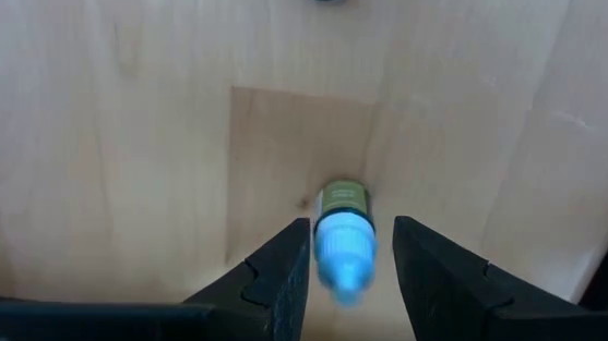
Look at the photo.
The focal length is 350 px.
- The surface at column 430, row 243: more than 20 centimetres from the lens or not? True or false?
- False.
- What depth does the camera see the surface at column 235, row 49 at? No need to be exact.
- ~11 centimetres.
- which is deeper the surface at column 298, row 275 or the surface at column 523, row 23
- The surface at column 523, row 23.
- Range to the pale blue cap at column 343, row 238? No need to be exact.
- ~10 centimetres.
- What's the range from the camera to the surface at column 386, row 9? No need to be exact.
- ~11 centimetres.
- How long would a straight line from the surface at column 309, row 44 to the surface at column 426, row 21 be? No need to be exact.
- ~4 centimetres.
